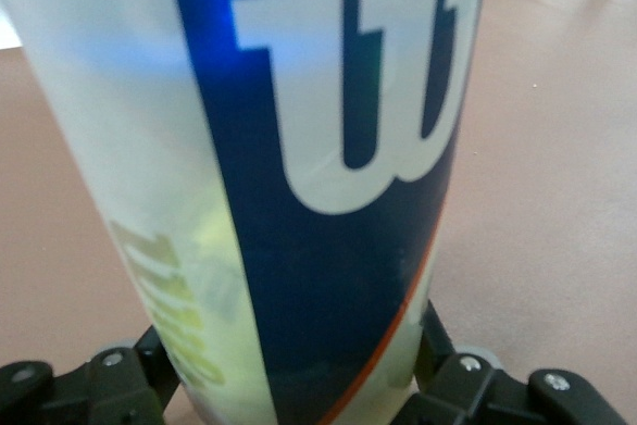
In the camera picture, the vertical way to aim at the tube at pixel x=305, y=121 is up.
